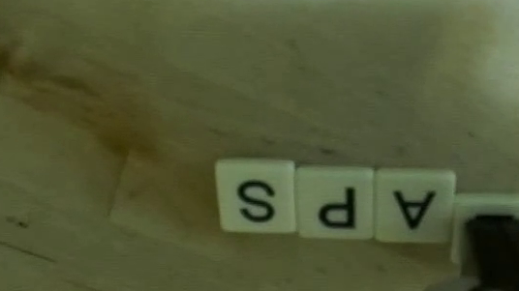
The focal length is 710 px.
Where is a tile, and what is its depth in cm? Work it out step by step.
Position in the image: (412, 189)
Edge pixels: (375, 205), (453, 205)
Span in pixels = 453 - 375 = 78 px
Actual span ≈ 1.9 cm
Distance = focal length * actual span / span in pixels = 710 * 1.9 / 78 = 17.3 cm
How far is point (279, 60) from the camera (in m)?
0.157
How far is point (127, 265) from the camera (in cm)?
18.7
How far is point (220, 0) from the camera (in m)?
0.151
